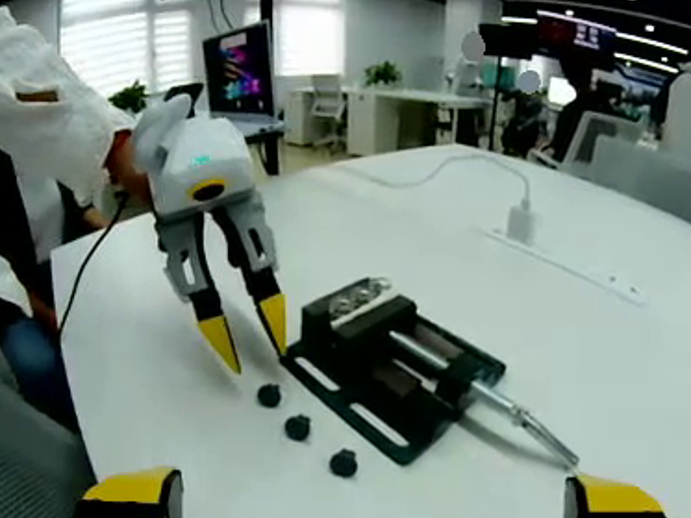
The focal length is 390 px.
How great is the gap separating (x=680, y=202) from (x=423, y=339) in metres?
1.02

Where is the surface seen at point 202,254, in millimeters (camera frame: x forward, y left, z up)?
(296, 112, 5)

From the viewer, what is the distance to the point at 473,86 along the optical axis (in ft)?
12.94

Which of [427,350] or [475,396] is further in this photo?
[427,350]

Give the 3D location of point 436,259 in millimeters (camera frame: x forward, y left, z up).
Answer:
(500, -117, -1)

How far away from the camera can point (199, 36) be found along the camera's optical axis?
3834 mm

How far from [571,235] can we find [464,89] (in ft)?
13.14

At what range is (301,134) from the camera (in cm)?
445.6

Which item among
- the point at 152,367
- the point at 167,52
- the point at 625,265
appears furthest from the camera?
the point at 167,52

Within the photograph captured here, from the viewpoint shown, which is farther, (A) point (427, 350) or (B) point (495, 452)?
(A) point (427, 350)

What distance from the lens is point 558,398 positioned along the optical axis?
283 millimetres

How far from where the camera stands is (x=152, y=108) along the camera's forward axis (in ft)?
0.77

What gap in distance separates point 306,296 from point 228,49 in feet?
2.46

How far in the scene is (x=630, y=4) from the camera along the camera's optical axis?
3257 mm

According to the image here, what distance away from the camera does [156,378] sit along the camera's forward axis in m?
0.30

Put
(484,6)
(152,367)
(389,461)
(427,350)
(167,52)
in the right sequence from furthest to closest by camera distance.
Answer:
1. (484,6)
2. (167,52)
3. (152,367)
4. (427,350)
5. (389,461)

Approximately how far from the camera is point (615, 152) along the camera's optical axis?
915 mm

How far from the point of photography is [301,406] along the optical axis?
11.20 inches

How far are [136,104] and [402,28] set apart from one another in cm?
424.1

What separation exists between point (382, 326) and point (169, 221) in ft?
0.62

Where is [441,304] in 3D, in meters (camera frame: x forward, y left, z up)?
(0.409, -0.103, -0.048)

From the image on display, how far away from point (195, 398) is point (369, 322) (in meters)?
0.15

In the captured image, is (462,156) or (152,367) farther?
(462,156)
